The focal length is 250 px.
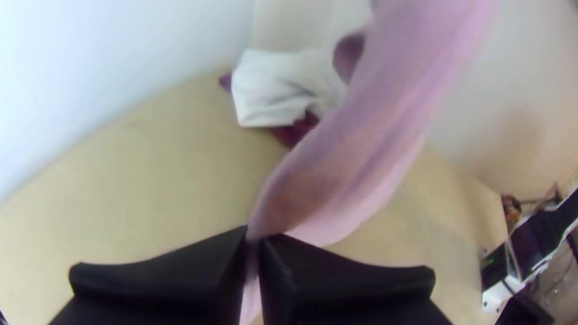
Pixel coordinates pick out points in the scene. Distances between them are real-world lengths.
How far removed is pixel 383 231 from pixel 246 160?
0.210 meters

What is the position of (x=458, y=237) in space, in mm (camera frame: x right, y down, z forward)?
(276, 115, 318)

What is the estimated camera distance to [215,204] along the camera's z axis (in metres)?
0.279

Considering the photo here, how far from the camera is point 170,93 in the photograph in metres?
0.443

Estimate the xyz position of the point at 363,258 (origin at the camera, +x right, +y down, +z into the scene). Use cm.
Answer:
(9.0, 10.9, 26.7)

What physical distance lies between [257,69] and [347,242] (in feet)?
0.988

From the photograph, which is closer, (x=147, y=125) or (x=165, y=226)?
(x=165, y=226)

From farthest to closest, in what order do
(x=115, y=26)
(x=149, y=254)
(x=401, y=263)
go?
(x=115, y=26)
(x=401, y=263)
(x=149, y=254)

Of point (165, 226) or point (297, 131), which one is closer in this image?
point (165, 226)

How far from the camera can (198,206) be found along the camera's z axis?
0.272 m

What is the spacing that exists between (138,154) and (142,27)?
30.5 centimetres

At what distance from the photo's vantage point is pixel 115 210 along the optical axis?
0.237m

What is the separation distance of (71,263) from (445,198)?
1.809 ft

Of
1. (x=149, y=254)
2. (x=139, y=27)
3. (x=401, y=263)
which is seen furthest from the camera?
(x=139, y=27)

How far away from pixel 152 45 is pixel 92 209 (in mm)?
399

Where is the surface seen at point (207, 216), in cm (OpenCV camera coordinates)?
(-9.0, 6.1, 26.5)

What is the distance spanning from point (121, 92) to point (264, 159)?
357 mm

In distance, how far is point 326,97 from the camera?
1.268 ft

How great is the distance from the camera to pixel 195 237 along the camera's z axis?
0.242 metres

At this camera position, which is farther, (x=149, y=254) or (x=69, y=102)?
(x=69, y=102)

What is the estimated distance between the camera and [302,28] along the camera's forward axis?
0.798 m

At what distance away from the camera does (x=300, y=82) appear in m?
0.382

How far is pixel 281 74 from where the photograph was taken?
38.2cm
